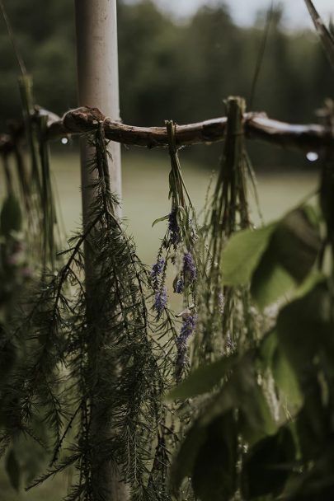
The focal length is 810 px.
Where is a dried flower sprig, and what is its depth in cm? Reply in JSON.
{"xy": [178, 250], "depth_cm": 100.3}
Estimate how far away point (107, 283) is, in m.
1.113
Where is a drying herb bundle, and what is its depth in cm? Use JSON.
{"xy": [215, 233], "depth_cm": 89.3}
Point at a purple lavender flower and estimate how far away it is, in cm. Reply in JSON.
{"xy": [183, 343], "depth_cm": 104.3}
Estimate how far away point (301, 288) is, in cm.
72.9
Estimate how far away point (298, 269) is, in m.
0.726
